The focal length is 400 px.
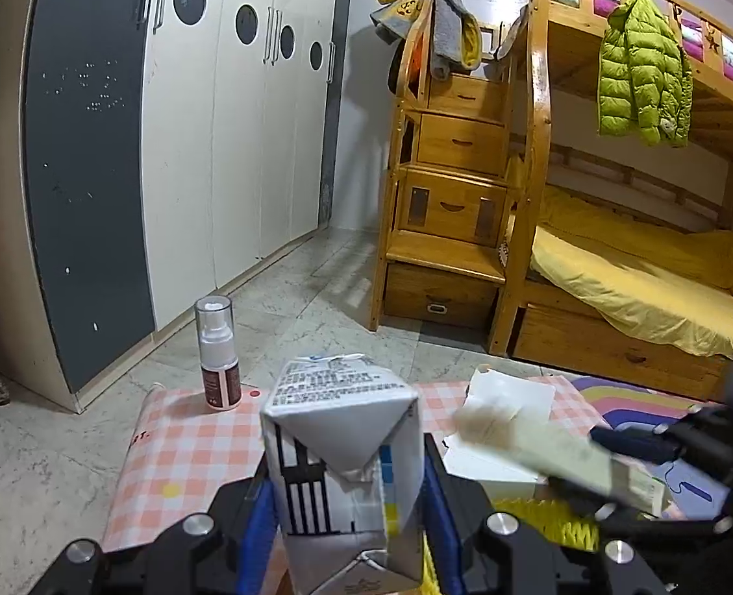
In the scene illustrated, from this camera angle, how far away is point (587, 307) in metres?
1.179

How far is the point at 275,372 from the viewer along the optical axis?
111.5 cm

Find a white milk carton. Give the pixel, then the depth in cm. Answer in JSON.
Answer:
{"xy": [344, 474], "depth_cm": 8.9}

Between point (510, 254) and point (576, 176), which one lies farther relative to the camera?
point (576, 176)

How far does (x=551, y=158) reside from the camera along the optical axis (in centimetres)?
227.4

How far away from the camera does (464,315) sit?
4.687 feet

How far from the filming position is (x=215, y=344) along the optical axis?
0.299 meters

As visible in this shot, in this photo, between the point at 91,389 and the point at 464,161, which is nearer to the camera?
the point at 91,389

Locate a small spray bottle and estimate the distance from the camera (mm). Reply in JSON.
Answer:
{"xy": [215, 354], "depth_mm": 301}

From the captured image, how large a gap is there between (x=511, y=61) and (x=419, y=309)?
1.285 m

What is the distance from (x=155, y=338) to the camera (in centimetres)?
113.1

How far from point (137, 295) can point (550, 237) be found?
4.489 feet

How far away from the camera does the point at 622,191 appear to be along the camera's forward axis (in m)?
2.218

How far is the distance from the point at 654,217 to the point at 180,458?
9.727 feet

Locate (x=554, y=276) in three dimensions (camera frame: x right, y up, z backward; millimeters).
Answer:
(588, 82, -1159)

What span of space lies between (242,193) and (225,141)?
0.818 ft

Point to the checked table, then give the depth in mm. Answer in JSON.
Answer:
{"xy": [182, 455], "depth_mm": 262}

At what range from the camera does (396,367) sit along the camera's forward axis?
120.1 cm

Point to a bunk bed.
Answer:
(643,254)

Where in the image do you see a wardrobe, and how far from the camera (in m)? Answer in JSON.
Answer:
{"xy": [195, 111], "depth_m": 1.094}

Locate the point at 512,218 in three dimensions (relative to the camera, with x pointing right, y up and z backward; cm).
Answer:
(56.4, 31.7, -146.7)
